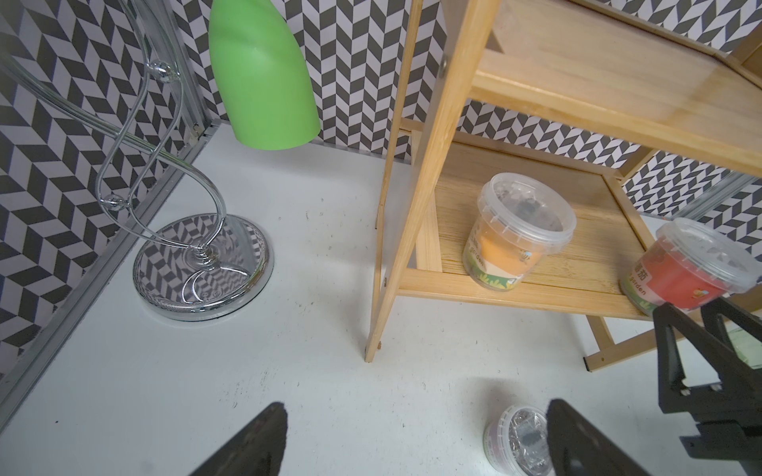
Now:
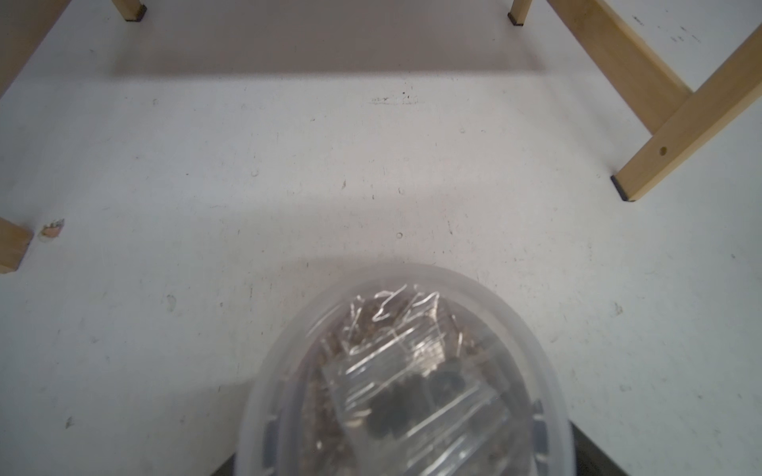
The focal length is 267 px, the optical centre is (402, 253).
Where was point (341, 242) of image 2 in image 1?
[477, 370]
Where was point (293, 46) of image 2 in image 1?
hidden
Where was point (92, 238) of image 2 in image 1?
[390, 350]
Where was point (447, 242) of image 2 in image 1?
[516, 379]
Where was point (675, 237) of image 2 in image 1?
[607, 393]
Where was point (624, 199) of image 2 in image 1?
[587, 370]
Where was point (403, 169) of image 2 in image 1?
[498, 338]
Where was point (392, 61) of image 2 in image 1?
hidden
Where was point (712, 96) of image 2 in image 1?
[619, 347]
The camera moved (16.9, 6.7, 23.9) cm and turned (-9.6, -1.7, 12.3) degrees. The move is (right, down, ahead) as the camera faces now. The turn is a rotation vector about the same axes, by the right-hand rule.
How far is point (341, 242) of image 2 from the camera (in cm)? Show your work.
In image 1: (477, 370)
Lens distortion: small, but non-square pixels can throw off triangulation
Estimated depth: about 14.4 cm
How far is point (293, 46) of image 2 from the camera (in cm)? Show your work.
In image 1: hidden, so can't triangulate
Estimated depth: about 22.1 cm
